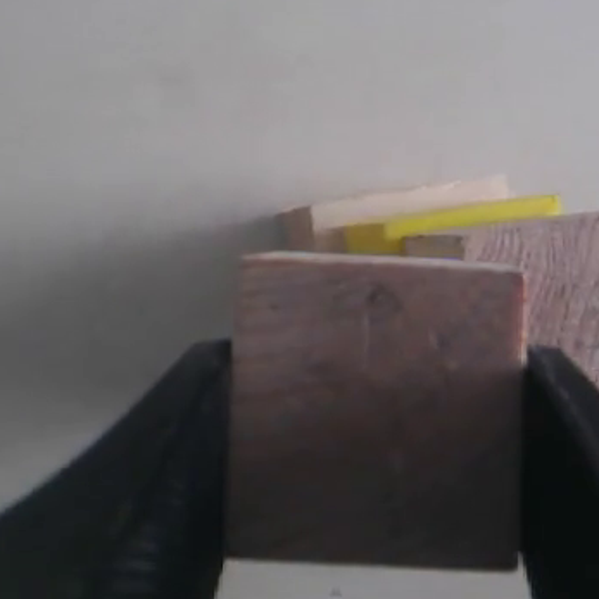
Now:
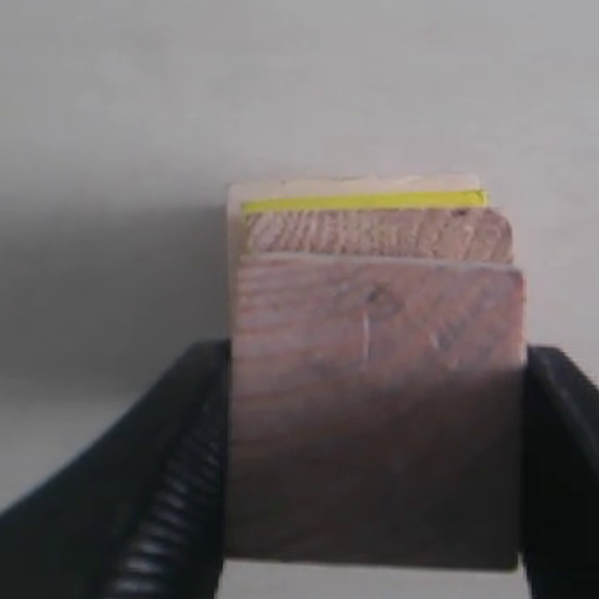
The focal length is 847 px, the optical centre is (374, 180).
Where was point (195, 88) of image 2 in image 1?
[227, 119]
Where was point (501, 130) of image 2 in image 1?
[488, 133]
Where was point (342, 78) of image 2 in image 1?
[353, 100]
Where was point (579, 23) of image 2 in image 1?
[540, 38]
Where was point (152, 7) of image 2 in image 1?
[179, 49]
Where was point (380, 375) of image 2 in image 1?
moved
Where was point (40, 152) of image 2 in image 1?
[91, 190]
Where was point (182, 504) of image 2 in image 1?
on the gripper
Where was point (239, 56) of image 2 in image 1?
[261, 87]
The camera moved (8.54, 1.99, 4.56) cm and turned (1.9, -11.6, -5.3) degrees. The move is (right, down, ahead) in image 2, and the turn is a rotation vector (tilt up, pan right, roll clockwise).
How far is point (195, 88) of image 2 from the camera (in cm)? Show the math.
Match in image 1: (227, 119)
Lens distortion: small
Corrected for the turn = (227, 119) rotated by (-1.9, 11.6, 5.3) degrees = (405, 143)
Shift in x = 405 - 195 = 210 px
Pixels from centre = 405 - 374 = 31 px
Depth = (focal length * move right - pixels from centre * move ahead) / shift = (847 * 8.54 - 31 * 4.56) / 210 = (7233.38 - 141.36) / 210 = 7092.02 / 210 = 33.8 cm
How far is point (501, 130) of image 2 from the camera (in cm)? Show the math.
Match in image 1: (488, 133)
Lens distortion: small
Corrected for the turn = (488, 133) rotated by (-1.9, 11.6, 5.3) degrees = (672, 179)
Shift in x = 672 - 501 = 171 px
Pixels from centre = 672 - 374 = 298 px
Depth = (focal length * move right - pixels from centre * move ahead) / shift = (847 * 8.54 - 298 * 4.56) / 171 = (7233.38 - 1358.88) / 171 = 5874.5 / 171 = 34.4 cm
